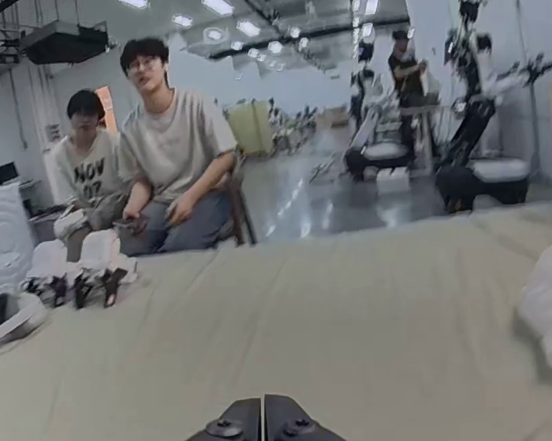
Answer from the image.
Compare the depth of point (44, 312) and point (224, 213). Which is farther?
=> point (224, 213)
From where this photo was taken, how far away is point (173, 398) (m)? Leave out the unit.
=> 0.53
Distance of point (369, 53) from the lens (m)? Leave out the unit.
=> 4.01
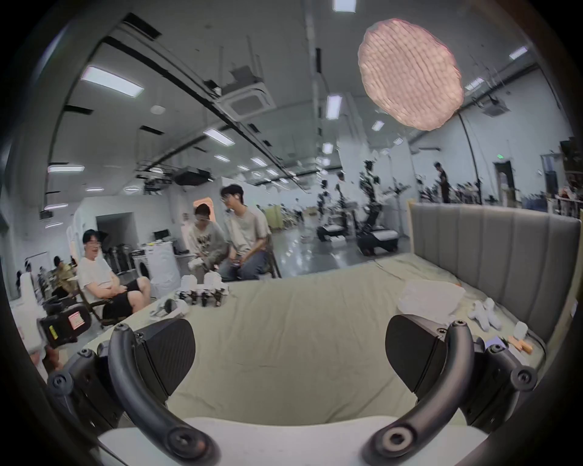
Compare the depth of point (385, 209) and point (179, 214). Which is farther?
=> point (179, 214)
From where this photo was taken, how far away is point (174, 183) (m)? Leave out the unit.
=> 6.56
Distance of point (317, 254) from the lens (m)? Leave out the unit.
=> 3.44
